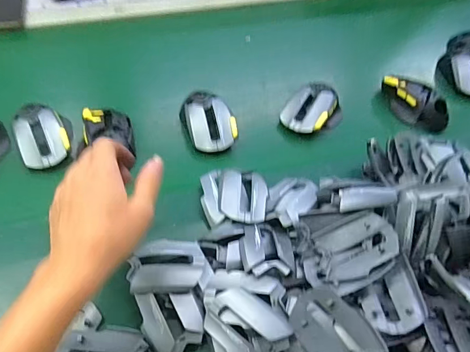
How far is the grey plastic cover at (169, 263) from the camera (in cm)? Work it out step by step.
Edge pixels: (127, 273), (212, 271)
Actual size ≈ 8.9 cm
Apparent size = √((212 - 127)² + (273 - 271)²) = 85 px
Focal length ≈ 400 px
Distance from the camera = focal length · actual size / apparent size = 400 · 8.9 / 85 = 41.9 cm
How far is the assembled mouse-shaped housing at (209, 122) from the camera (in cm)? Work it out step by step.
Edge pixels: (209, 92), (209, 153)
Actual size ≈ 8.7 cm
Apparent size = 153 - 92 = 61 px
Distance from the camera = focal length · actual size / apparent size = 400 · 8.7 / 61 = 57.0 cm
